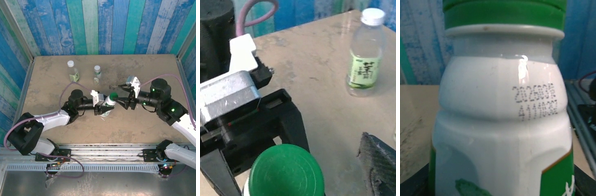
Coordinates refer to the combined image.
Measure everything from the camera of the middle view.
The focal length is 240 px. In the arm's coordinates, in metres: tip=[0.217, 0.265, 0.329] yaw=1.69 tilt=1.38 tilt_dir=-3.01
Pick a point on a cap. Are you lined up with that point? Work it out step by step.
Cap: pixel (286, 178)
Where the gripper would land, going straight down: (281, 185)
Error right in the image: about 0.002 m
Error up in the image: about 0.003 m
Image right, in the arm's axes = (cos(yaw), sin(yaw)) = (cos(1.69), sin(1.69)) = (-0.119, 0.993)
Image up, in the arm's axes = (-sin(yaw), cos(yaw)) = (-0.993, -0.119)
Move = error right * image right + error up * image up = 0.002 * (-0.119, 0.993) + 0.003 * (-0.993, -0.119) = (-0.003, 0.002) m
New position = tip + move = (0.217, 0.265) + (-0.003, 0.002) = (0.214, 0.267) m
Distance to move = sqrt((-0.003)^2 + 0.002^2) = 0.004 m
Lined up (within 0.02 m)? 0.004 < 0.02, so yes
